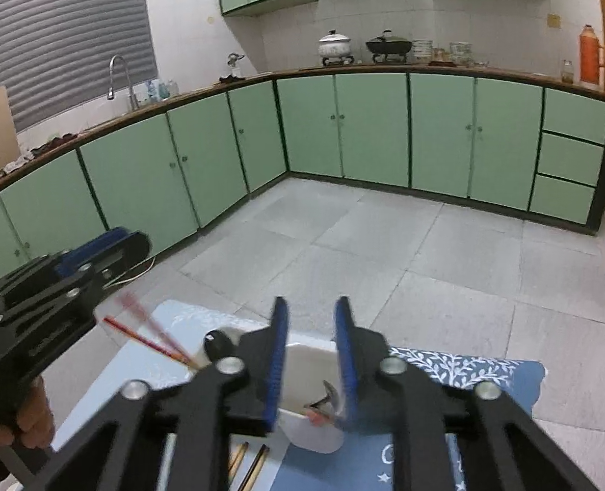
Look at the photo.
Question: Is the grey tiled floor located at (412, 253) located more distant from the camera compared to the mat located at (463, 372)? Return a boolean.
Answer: true

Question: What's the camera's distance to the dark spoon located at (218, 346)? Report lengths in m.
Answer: 0.296 meters

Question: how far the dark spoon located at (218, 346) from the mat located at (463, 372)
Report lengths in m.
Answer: 0.298 meters

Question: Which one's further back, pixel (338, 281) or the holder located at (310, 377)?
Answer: pixel (338, 281)

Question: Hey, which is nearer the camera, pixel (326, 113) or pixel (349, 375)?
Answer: pixel (349, 375)

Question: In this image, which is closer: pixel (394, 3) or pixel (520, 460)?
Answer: pixel (520, 460)

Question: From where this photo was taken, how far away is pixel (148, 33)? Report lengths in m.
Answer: 1.541 meters

